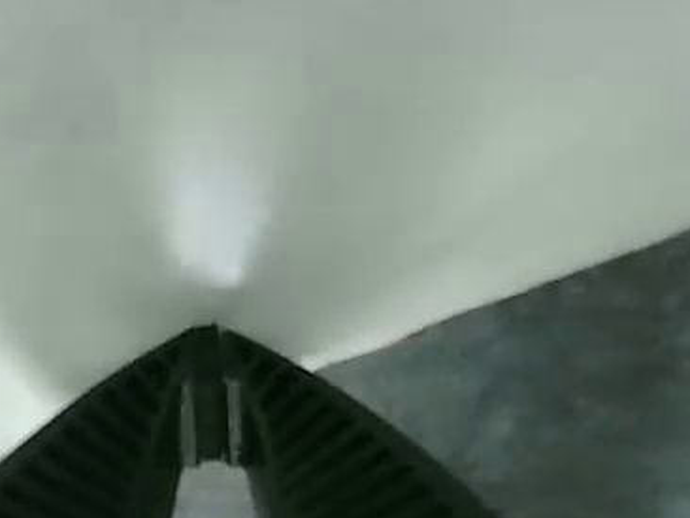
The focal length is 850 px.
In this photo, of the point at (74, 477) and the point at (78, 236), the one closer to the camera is the point at (74, 477).
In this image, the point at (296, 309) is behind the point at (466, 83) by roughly 0.021 meters.
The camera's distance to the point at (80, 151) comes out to 0.109 meters.
